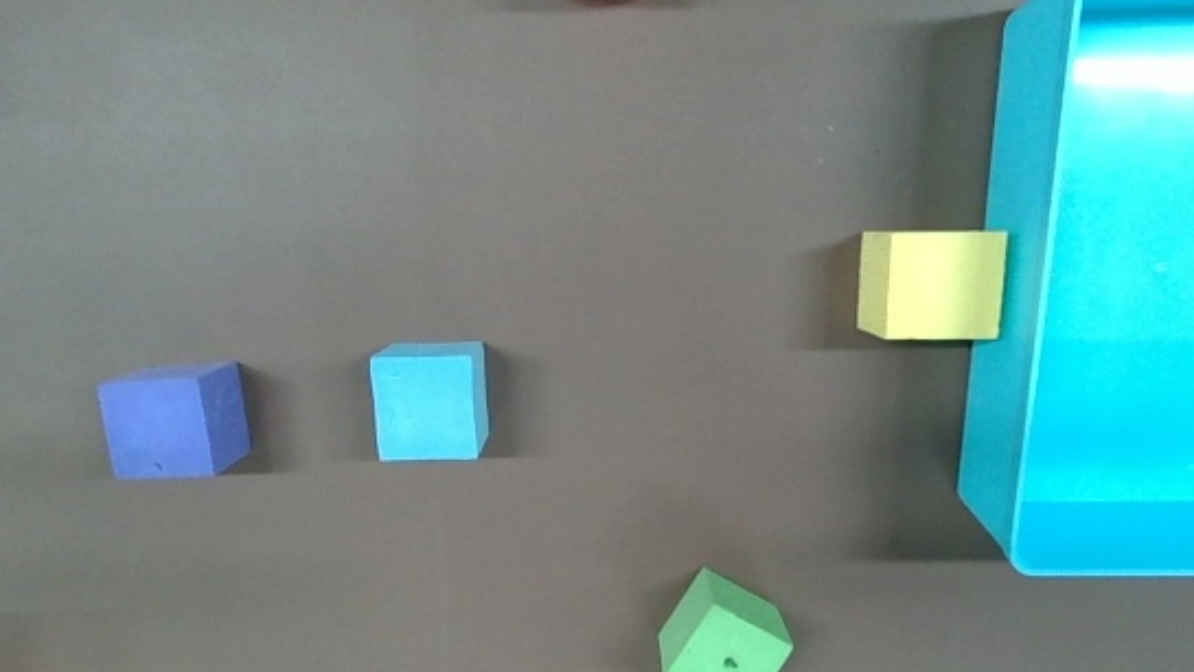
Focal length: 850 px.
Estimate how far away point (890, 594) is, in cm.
58.0
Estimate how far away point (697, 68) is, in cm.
49.9
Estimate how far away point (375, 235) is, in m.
0.528
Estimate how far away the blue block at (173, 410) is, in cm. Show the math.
Physical size: about 6.4 cm
Edge pixels: (169, 369), (180, 475)
Size in pixels = sqrt((180 - 169)^2 + (475 - 369)^2) = 107 px
Distance = focal length * physical size / size in pixels = 850 * 6.4 / 107 = 50.8 cm
